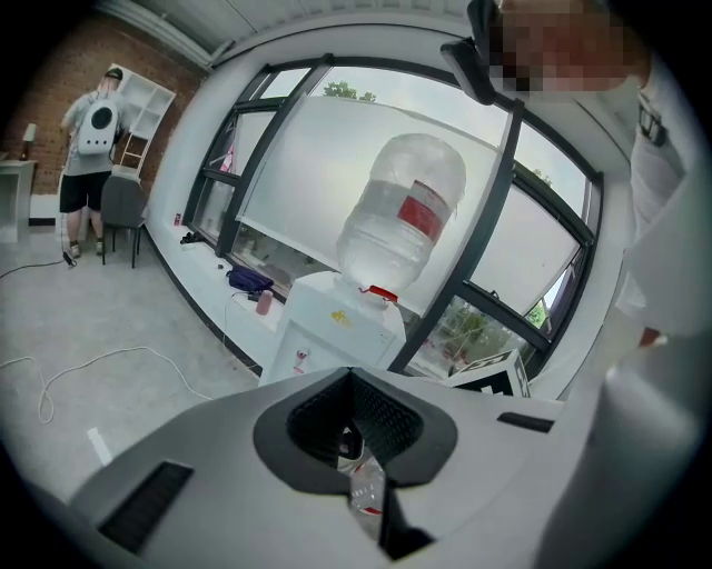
In the actual world, the surface at [435, 217] is how far from the surface at [303, 161] in millimetres? Just the number.
=> 1172
how far between the surface at [294, 260] and the surface at [315, 223]
[millimetres] Just the number.
=> 311
how far away is the surface at [303, 238] from the camera in this shot
[millimetres] Just the number.
=> 1122
I need to know which is nearer the camera, the surface at [435, 217] or the surface at [294, 260].
=> surface at [435, 217]
what is distance of the surface at [495, 339] to the camera
[millimetres] Just the number.
=> 925
